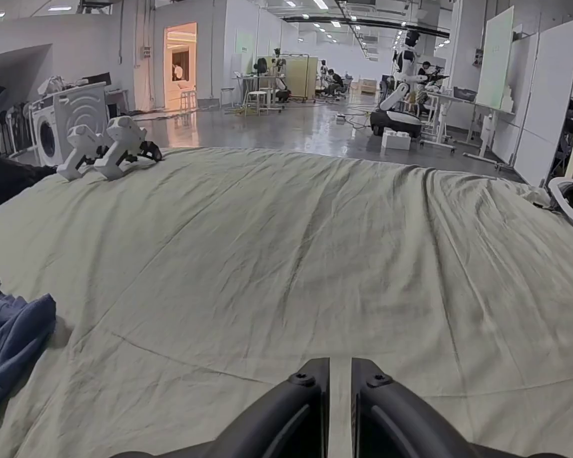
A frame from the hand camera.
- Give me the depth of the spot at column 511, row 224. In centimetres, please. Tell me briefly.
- The depth of the spot at column 511, row 224 is 48.6 centimetres.
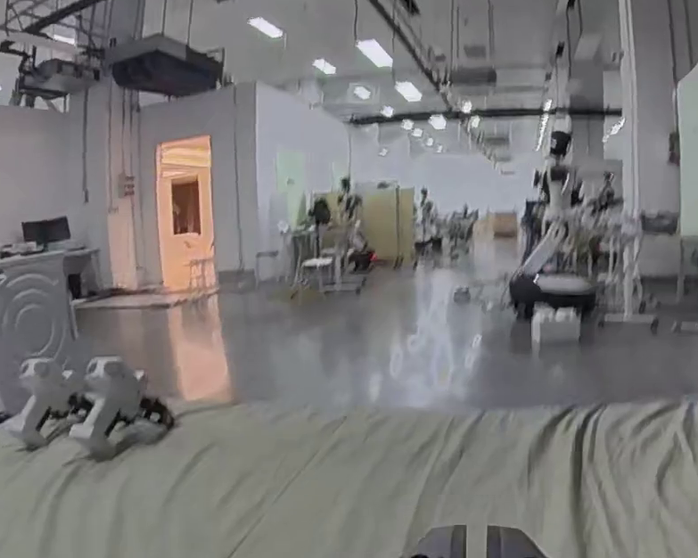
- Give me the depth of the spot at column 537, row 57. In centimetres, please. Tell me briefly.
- The depth of the spot at column 537, row 57 is 686.0 centimetres.
